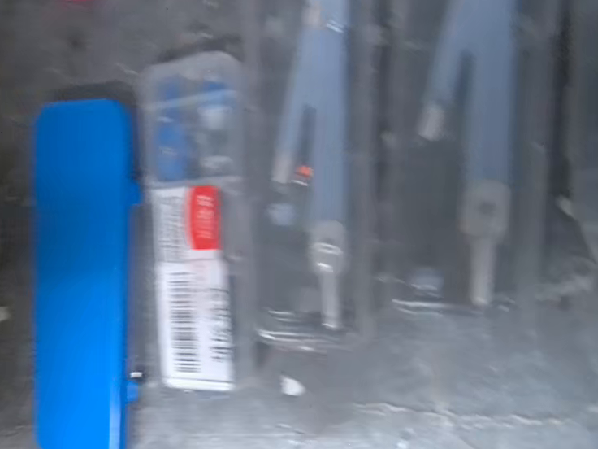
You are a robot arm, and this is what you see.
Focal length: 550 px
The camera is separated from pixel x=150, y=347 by 25.2 centimeters.
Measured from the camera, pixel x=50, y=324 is 25.3 centimeters away.
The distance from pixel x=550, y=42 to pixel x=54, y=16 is 21.6 centimeters.
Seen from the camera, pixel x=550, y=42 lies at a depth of 21.7 centimeters.
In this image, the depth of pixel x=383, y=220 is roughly 22.9 centimeters.
